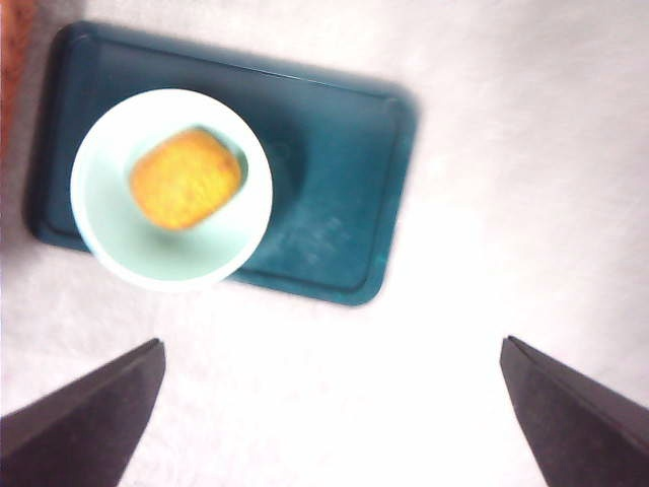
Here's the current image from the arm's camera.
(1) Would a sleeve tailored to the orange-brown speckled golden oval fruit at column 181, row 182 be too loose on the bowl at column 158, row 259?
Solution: No
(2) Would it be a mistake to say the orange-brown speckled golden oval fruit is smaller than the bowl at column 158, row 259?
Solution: No
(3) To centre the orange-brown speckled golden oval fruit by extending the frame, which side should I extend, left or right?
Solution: Left
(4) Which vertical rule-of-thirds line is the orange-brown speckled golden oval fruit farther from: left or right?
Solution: Right
